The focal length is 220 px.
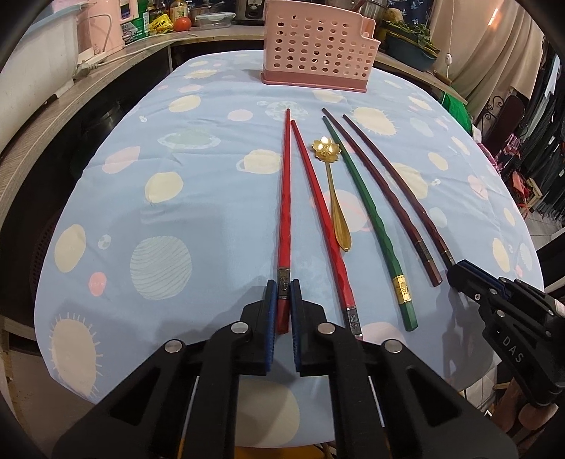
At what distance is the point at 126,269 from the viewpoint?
12.2 centimetres

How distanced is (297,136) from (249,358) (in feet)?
0.658

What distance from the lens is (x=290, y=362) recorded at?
107 mm

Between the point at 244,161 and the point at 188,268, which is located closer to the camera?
the point at 188,268

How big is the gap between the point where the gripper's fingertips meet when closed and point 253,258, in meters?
0.026

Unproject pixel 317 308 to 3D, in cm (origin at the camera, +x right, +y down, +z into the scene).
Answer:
(1.6, 3.7, 9.7)

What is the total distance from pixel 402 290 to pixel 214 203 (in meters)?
0.150

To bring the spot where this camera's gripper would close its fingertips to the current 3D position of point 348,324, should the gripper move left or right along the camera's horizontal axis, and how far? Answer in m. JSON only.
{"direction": "right", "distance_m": 0.039}

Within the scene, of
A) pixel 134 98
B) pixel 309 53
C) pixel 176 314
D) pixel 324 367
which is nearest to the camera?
pixel 324 367

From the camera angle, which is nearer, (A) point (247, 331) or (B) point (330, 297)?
(A) point (247, 331)

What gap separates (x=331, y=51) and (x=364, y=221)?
27.6cm

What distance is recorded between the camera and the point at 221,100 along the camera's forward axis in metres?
0.243

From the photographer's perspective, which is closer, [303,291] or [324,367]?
[324,367]

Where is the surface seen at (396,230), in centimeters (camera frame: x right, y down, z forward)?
(9.3, 0.1, 16.1)

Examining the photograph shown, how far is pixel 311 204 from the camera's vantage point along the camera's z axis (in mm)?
165

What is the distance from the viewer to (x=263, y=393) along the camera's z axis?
0.096m

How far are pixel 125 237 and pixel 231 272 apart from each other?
0.295ft

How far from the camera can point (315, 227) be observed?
0.509ft

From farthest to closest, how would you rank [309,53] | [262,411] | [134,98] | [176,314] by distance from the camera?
[134,98]
[309,53]
[176,314]
[262,411]

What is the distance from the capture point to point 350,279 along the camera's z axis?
0.137 metres

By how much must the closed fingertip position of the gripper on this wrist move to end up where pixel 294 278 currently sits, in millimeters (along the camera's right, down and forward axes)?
(7, -4, 4)

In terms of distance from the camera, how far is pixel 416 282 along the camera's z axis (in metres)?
0.139

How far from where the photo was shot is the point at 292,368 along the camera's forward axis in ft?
0.345

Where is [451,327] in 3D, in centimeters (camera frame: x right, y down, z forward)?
(13.3, 7.8, 12.0)

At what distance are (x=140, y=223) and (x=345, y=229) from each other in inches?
6.15

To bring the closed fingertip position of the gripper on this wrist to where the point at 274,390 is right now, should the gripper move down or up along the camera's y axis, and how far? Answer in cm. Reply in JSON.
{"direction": "down", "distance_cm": 5.6}

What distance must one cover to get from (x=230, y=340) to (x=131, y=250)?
0.112 m
